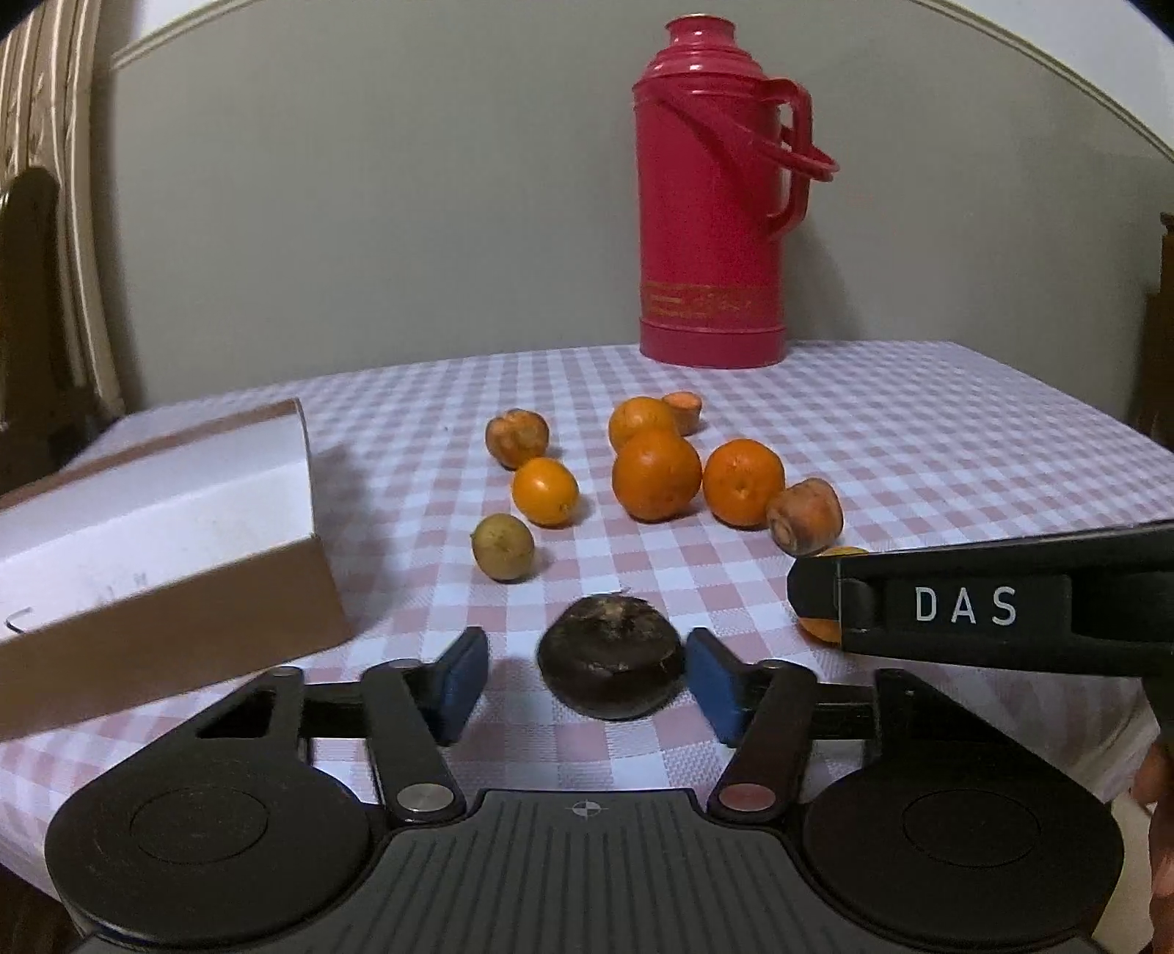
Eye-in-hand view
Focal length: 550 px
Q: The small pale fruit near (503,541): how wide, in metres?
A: 0.024
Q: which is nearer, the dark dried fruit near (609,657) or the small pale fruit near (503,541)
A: dark dried fruit
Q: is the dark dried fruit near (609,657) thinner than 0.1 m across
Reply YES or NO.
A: YES
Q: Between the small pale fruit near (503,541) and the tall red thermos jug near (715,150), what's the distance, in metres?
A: 0.399
